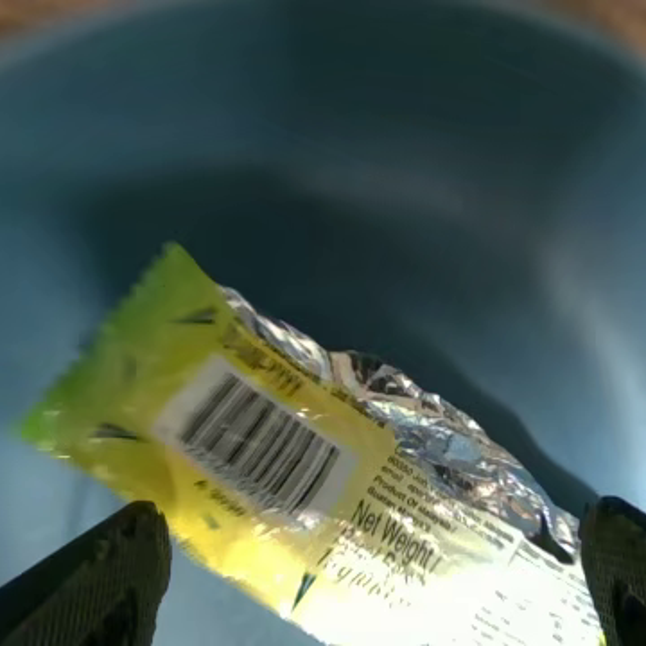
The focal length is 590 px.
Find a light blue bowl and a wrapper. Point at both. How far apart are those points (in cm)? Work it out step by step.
Light blue bowl: pixel (424, 167), depth ≈ 13.0 cm
Wrapper: pixel (332, 485), depth ≈ 10.1 cm
Gap across the image ≈ 6.5 cm
Depth gap = 13.0 − 10.1 = 2.9 cm
Total distance = √(gap across the image² + depth gap²) = √(6.5² + 2.9²) = 7.1 cm
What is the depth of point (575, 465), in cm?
14.2
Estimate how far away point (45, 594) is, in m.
0.06
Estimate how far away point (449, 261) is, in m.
0.13
